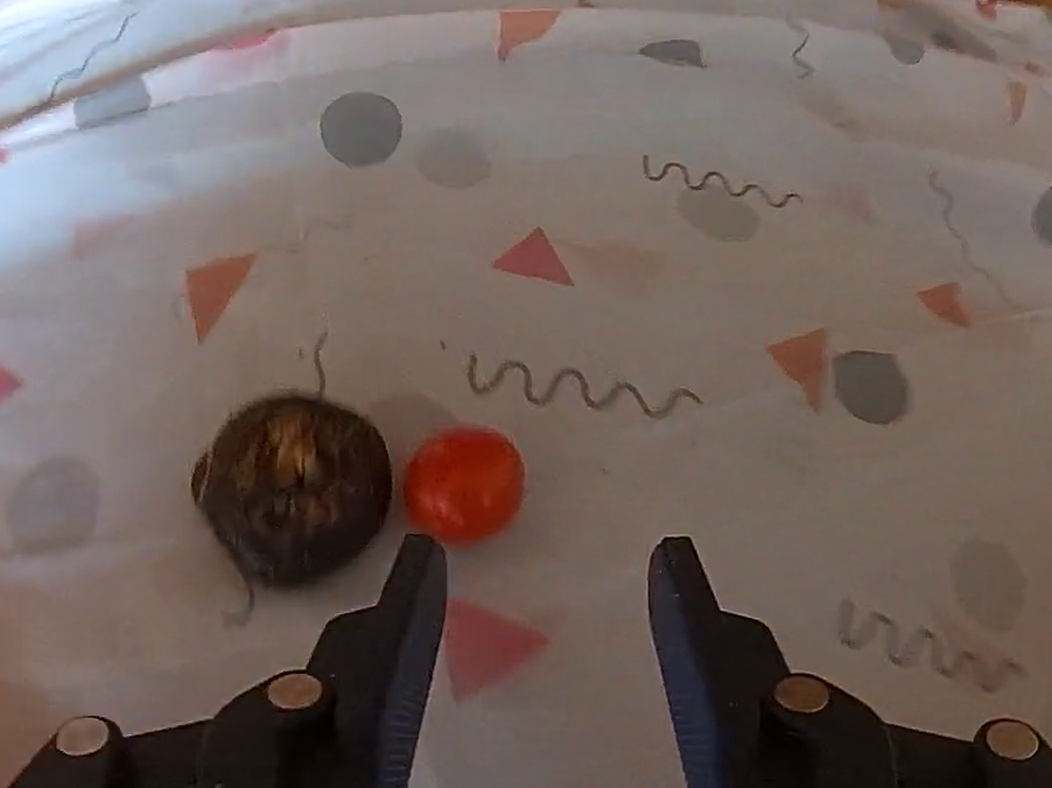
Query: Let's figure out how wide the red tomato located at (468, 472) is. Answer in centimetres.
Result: 2.8 cm
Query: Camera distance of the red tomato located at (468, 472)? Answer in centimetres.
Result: 16.5 cm
